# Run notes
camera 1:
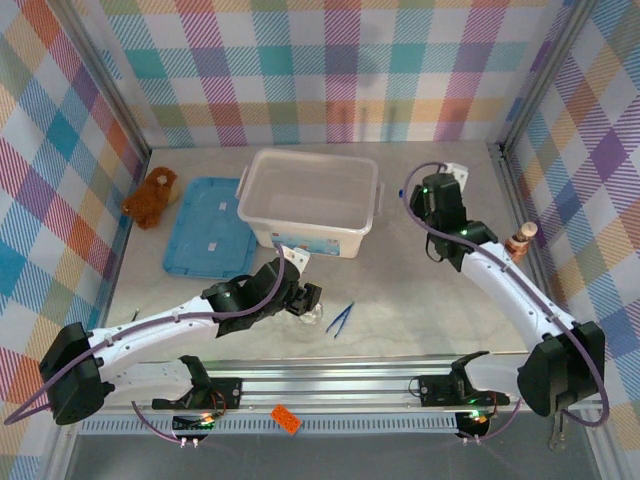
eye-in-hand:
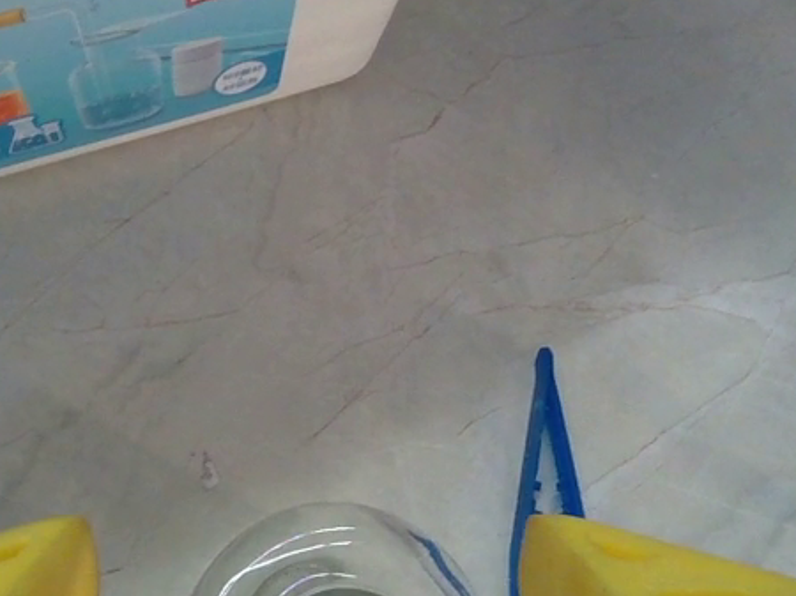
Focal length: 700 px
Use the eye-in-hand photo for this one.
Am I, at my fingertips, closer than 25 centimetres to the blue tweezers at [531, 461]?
Yes.

